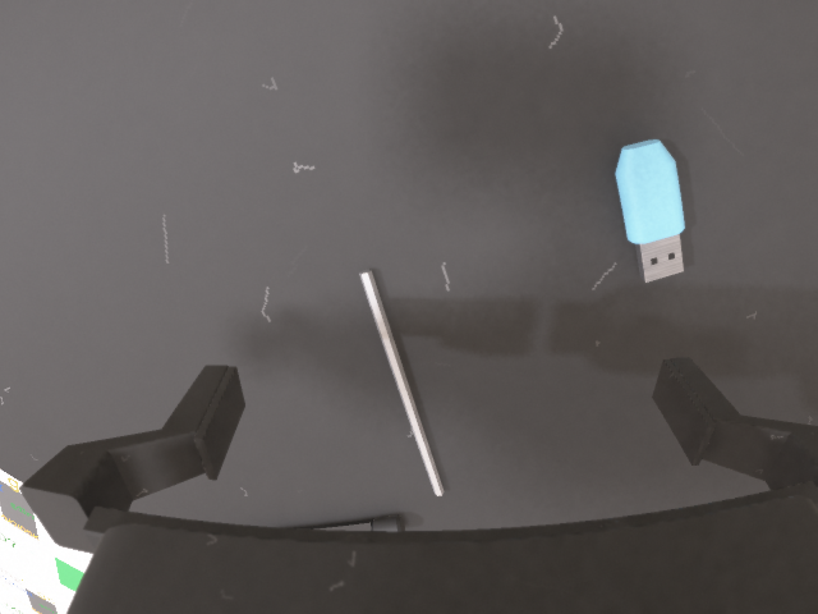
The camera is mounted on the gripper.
tip-to-plug at column 652, row 207 offset	Right 5.1 cm, up 3.4 cm, forward 2.6 cm
sideways alignment to the driver bit at column 400, row 377	Left 1.2 cm
fingers to the driver bit at column 400, row 377 forward along the gripper's axis	3.2 cm
gripper centering move for pixel column 422, row 449	Left 0.6 cm, down 4.8 cm
